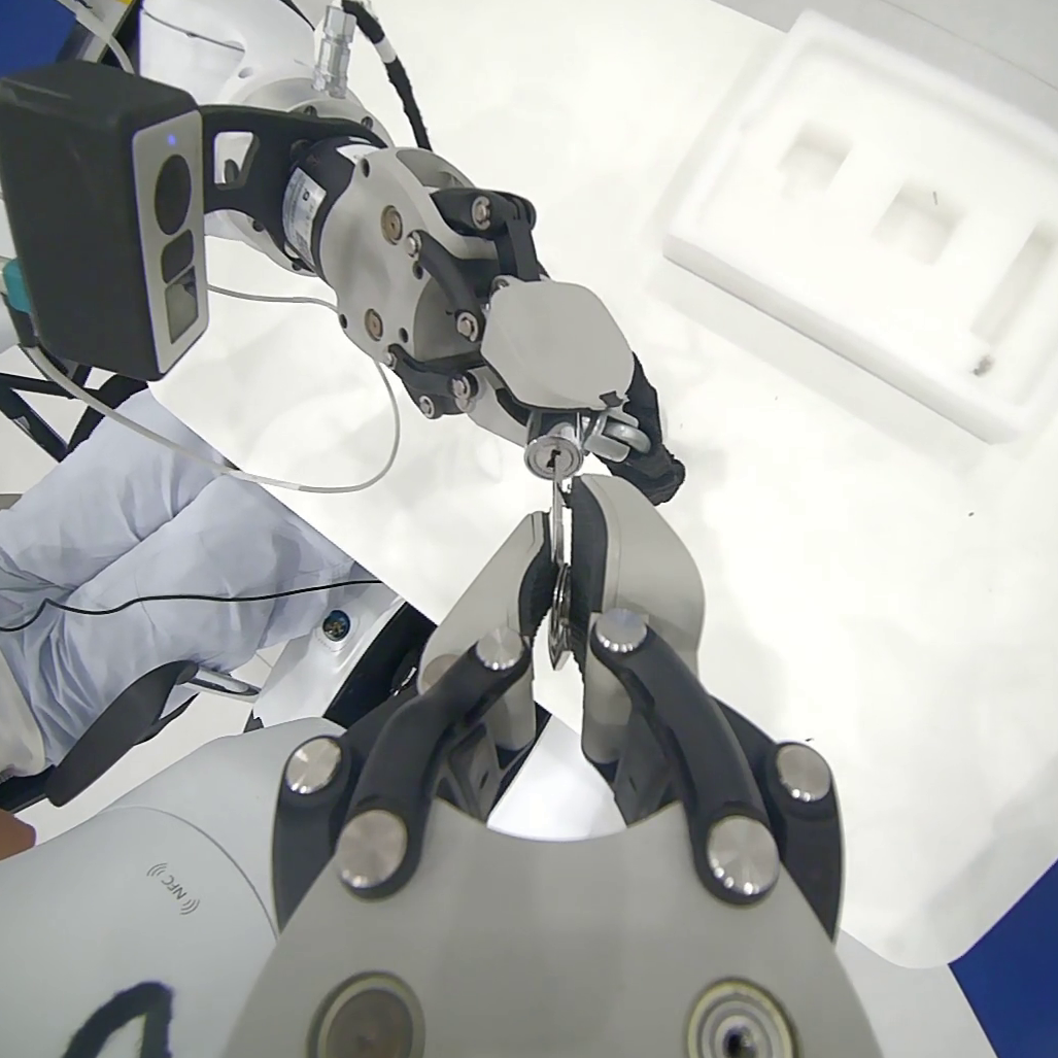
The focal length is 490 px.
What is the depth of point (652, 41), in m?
0.400
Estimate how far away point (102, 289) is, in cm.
11.4
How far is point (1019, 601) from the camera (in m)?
0.362
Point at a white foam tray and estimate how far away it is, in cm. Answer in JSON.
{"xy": [886, 208], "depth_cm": 34.5}
